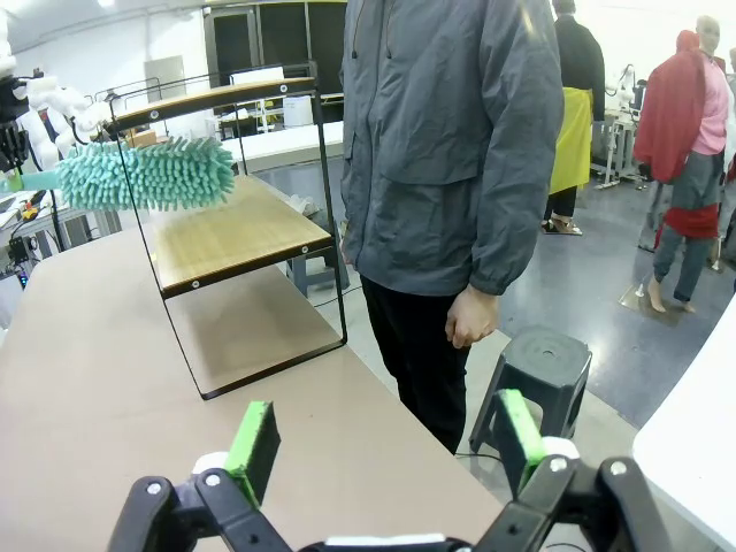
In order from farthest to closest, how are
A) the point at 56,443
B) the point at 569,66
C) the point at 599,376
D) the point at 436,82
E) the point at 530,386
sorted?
1. the point at 569,66
2. the point at 599,376
3. the point at 530,386
4. the point at 436,82
5. the point at 56,443

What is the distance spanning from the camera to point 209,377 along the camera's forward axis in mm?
517

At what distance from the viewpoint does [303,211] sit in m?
2.22

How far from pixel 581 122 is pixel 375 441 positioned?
100.49 inches

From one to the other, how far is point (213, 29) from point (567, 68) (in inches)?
215.65

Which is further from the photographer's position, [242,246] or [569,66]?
[569,66]

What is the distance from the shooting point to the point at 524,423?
0.11 metres

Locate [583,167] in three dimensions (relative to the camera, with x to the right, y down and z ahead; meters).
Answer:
(1.469, -0.820, 2.484)

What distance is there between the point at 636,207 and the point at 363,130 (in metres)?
3.53

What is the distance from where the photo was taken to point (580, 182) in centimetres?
255.0

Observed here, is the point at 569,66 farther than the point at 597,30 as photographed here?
No

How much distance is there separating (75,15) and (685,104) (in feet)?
21.42

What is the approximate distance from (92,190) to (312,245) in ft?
1.23

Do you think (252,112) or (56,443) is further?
(252,112)

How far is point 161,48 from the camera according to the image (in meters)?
4.83

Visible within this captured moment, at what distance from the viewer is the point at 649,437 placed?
0.37 m

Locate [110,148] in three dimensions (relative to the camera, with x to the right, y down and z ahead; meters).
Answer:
(-0.400, -0.215, 0.532)

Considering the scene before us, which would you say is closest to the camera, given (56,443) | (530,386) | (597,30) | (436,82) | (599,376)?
(56,443)

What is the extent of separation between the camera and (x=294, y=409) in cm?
46.4

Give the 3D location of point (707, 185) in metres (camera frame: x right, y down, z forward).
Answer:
(1.639, -0.491, 1.469)

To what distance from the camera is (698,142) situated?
4.533 feet

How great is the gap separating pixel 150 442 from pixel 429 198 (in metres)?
0.52

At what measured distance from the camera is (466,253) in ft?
2.17
